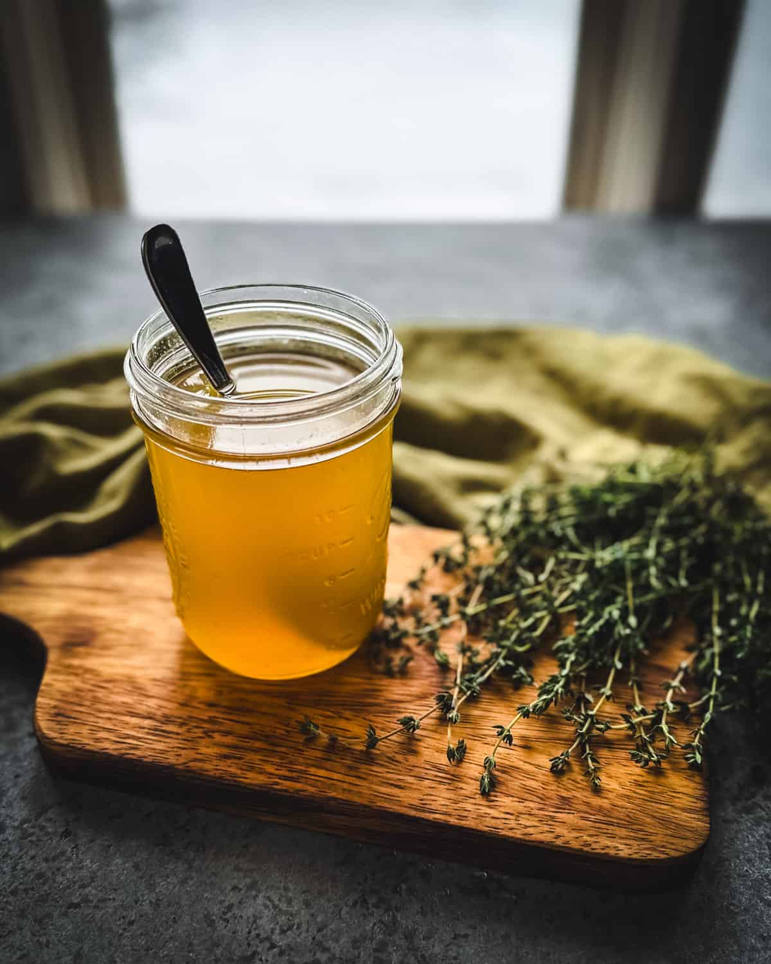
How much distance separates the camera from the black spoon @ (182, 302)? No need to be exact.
about 43 centimeters
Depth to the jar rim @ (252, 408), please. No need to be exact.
about 41 centimeters
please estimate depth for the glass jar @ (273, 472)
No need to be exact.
about 42 centimeters
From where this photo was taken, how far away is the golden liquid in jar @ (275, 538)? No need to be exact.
about 43 centimeters
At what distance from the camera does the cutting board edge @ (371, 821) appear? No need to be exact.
about 44 centimeters
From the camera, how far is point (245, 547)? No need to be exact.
about 43 centimeters
